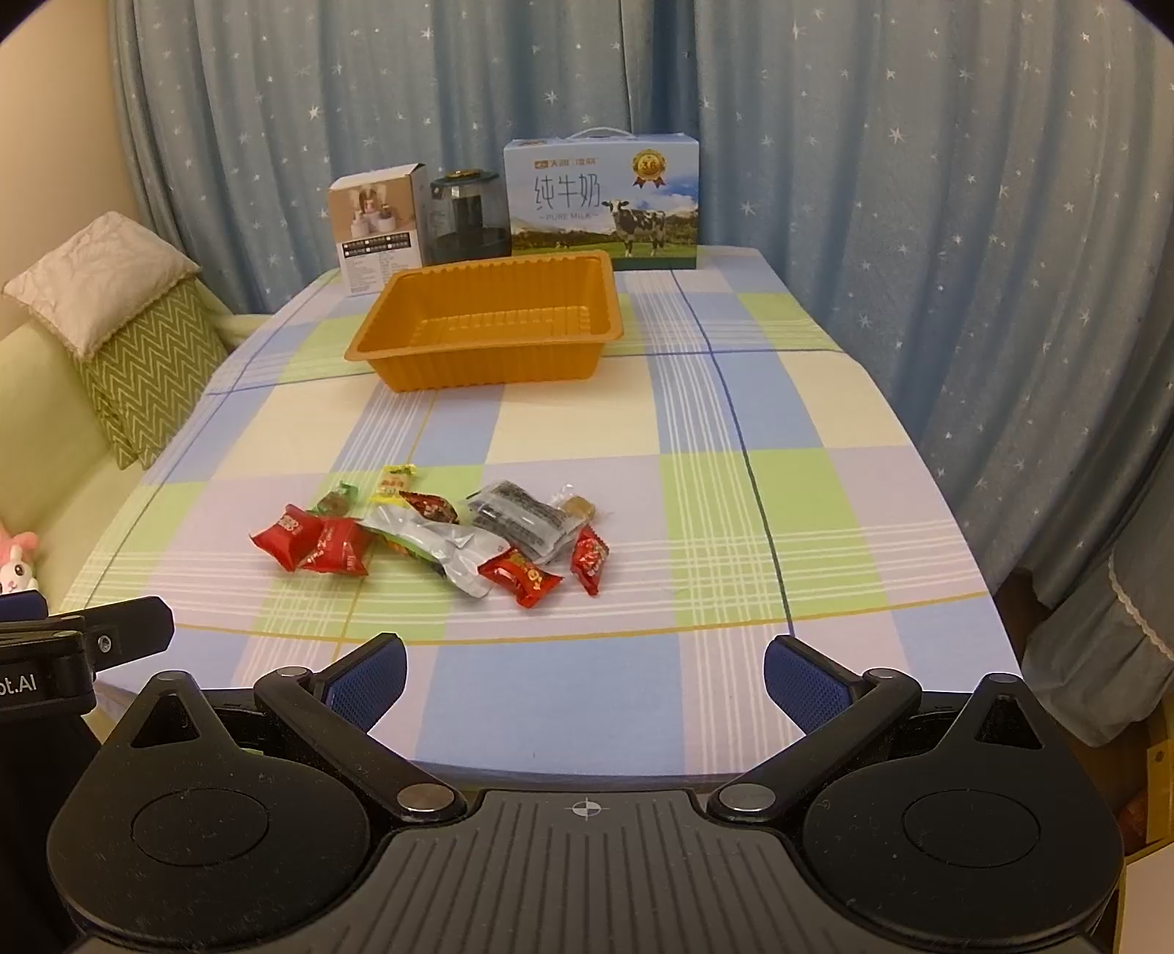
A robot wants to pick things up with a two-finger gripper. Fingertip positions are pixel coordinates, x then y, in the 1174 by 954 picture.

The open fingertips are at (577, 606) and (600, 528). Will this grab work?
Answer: Yes

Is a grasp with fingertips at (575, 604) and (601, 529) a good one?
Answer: Yes

